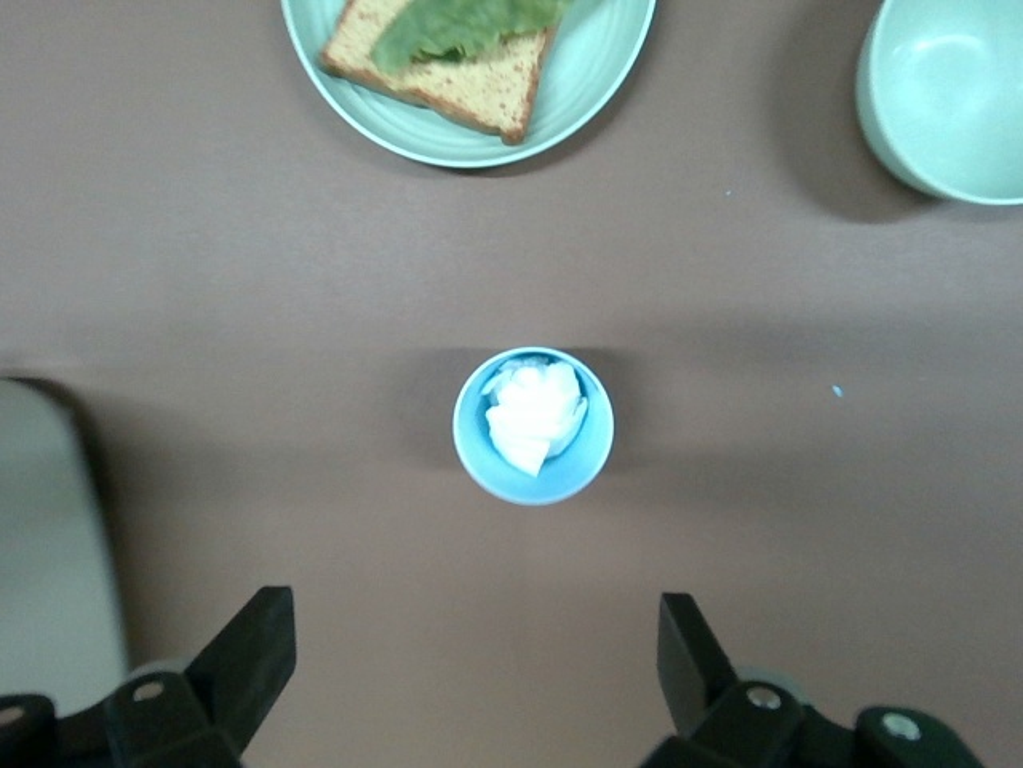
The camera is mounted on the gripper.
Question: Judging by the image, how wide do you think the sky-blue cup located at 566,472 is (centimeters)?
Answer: 8.2 centimeters.

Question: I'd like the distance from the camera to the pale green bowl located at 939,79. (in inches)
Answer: 12.9 inches.

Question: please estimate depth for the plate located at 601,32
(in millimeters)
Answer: 335 millimeters.

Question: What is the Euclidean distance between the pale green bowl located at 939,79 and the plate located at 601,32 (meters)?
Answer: 0.181 meters.

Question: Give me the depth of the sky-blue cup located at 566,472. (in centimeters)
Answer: 33.1 centimeters.

